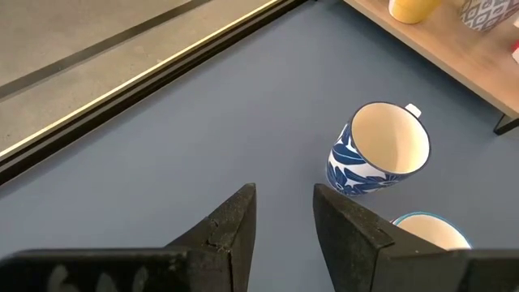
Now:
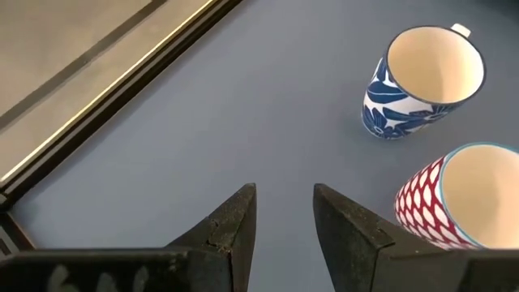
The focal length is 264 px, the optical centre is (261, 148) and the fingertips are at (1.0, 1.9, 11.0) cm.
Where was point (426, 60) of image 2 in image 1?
[384, 133]
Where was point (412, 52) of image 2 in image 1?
[373, 124]
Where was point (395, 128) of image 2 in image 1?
[353, 187]
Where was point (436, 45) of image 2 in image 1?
[394, 120]
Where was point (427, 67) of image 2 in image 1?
[384, 140]
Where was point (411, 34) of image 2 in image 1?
[373, 107]
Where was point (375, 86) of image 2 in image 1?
[339, 148]
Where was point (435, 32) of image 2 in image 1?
[394, 109]
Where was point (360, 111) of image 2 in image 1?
[324, 166]
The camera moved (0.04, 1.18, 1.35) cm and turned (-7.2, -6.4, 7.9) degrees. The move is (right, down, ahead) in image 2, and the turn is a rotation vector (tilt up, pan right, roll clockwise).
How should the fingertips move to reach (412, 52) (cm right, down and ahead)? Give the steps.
Same point in image 1: (373, 124)
Lens distortion: small
With the camera's turn undone = (373, 124) rotated by (7.2, 6.4, -7.9) degrees = (406, 69)
Shift in y = 69 − 52 = 17 px
Pixels from centre = 69 − 148 = -79 px
Depth = (focal length × move down − pixels from centre × move ahead) / shift = (264 × 1.18 − (-79) × 1.35) / 17 = (311.52 − (-106.65)) / 17 = 418.17 / 17 = 24.6 cm
Right of the camera ≈ 14.2 cm
Down from the camera ≈ -9.1 cm
From the fingertips = (right, down, depth) − fingertips = (14.2, -9.1, 24.6) − (1.0, 1.9, 11.0) = (13.2, -11.0, 13.6) cm
If I closed now, would that point be between the fingertips? no
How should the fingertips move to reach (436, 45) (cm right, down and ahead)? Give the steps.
Same point in image 1: (394, 120)
Lens distortion: small, but there's too little parallax to triangulate reliably
Depth ≈ 24.5 cm
Right of the camera ≈ 16.5 cm
Down from the camera ≈ -9.7 cm
From the fingertips = (right, down, depth) − fingertips = (16.5, -9.7, 24.5) − (1.0, 1.9, 11.0) = (15.5, -11.6, 13.5) cm
If I closed now, would that point be between the fingertips? no
